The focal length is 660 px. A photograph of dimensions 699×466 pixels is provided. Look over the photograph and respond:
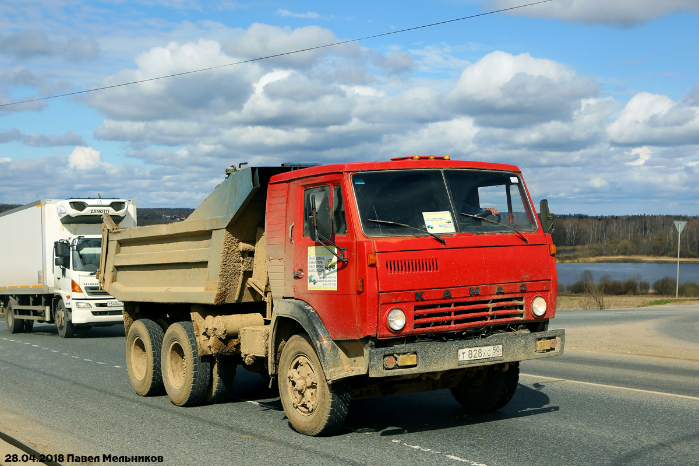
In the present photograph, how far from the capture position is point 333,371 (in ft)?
18.5

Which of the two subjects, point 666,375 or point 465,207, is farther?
point 666,375

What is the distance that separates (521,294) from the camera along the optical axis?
20.1 ft

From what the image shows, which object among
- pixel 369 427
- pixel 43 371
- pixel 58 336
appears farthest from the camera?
pixel 58 336

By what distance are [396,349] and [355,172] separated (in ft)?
5.32

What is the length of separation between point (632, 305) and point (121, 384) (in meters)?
36.0

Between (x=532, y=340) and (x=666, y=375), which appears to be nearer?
(x=532, y=340)

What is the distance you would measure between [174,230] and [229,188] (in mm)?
1540

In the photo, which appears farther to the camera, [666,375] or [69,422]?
[666,375]

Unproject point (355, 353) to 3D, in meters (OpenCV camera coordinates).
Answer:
(0.05, 1.04, 5.69)

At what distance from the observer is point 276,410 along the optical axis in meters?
7.66

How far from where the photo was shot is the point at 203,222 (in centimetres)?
768

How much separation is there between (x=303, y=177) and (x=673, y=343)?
1189cm

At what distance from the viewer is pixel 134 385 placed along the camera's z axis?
30.0 feet

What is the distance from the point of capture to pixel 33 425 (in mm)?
7043

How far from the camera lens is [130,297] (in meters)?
9.57

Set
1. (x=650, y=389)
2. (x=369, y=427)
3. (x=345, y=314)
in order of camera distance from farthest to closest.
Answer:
(x=650, y=389) → (x=369, y=427) → (x=345, y=314)

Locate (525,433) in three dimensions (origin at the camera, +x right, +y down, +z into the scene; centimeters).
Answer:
(166, 188, 617)

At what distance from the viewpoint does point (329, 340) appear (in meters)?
5.74

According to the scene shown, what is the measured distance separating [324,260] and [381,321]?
2.86ft

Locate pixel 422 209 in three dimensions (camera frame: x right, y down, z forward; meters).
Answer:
(0.66, -0.21, 6.00)

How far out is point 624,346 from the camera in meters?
14.2

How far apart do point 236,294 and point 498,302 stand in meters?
2.99
